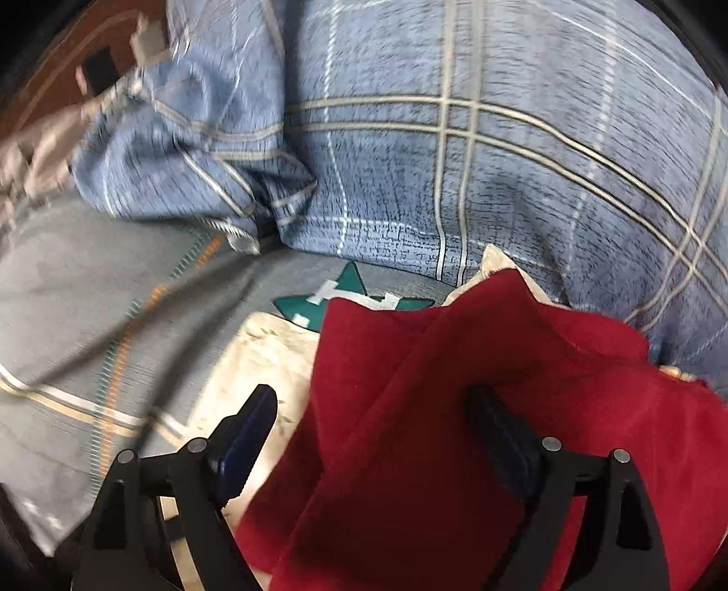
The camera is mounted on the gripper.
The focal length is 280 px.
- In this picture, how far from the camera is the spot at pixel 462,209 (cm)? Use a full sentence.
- The spot at pixel 462,209 lies at roughly 13.5 cm from the camera.
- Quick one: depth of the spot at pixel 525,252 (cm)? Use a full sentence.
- The scene depth at the spot at pixel 525,252 is 13.4 cm.
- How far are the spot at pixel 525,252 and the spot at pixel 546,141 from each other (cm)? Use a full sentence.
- As the crow flies, the spot at pixel 525,252 to the spot at pixel 546,141 is 6.3 cm.
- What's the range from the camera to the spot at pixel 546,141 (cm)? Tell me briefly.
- The depth of the spot at pixel 546,141 is 8.9 cm.
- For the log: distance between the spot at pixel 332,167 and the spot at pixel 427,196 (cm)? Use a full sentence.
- The real-world distance between the spot at pixel 332,167 and the spot at pixel 427,196 is approximately 6.7 cm.
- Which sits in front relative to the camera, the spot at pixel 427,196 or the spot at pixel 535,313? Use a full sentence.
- Of the spot at pixel 427,196 and the spot at pixel 535,313, the lower depth value goes to the spot at pixel 535,313.
